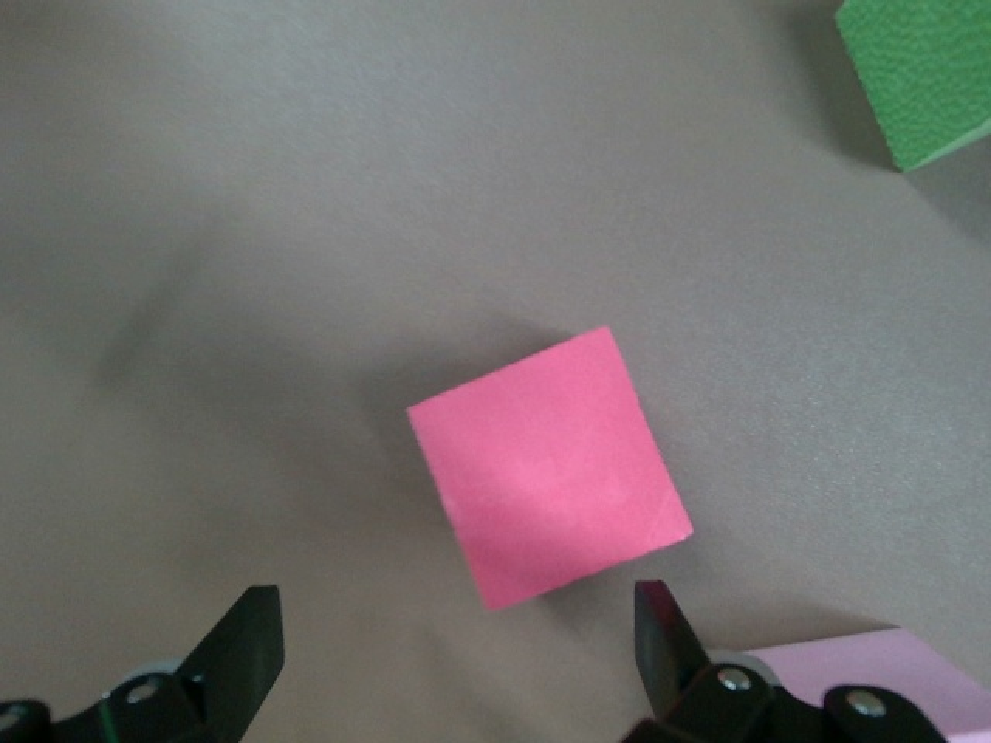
**Question:** To switch this shot from landscape to portrait, suppose you rotate it a quarter turn to the left, counterclockwise. Would the green block at x=920, y=53 then sit below or above the pink block at x=555, y=486? Return JSON.
**Answer:** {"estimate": "above"}

**Question:** Is the list [the pink block at x=555, y=486, the green block at x=920, y=53] already sorted by image x from largest to smallest, with x growing rightward? Return JSON.
**Answer:** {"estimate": "no"}

**Question:** When handing tools across in bottom-to-top image order, which of the pink block at x=555, y=486 or the green block at x=920, y=53 passes over last? Return JSON.
**Answer:** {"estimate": "the green block"}

**Question:** Sweeping your gaze up the frame from its lower edge, which would you notice first, the green block at x=920, y=53 or the pink block at x=555, y=486? Return JSON.
**Answer:** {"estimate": "the pink block"}

